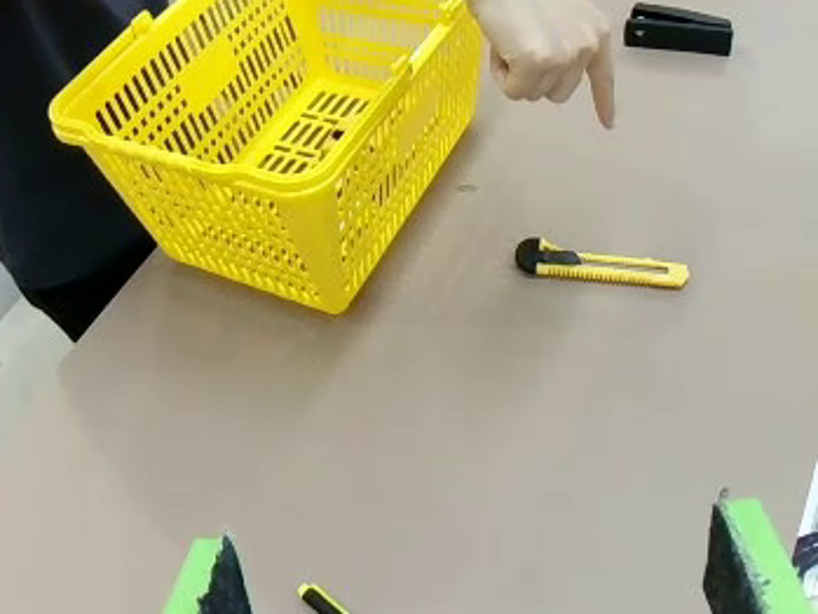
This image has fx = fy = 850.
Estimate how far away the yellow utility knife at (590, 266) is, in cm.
70.3
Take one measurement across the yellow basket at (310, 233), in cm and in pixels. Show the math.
Physical size ≈ 28.9 cm
Edge pixels: (147, 15), (422, 198)
Size in the image = √((422 - 147)² + (198 - 15)²) = 330 px
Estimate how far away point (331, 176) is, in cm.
53.8
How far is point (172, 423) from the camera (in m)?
0.642
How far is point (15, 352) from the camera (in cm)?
182.6
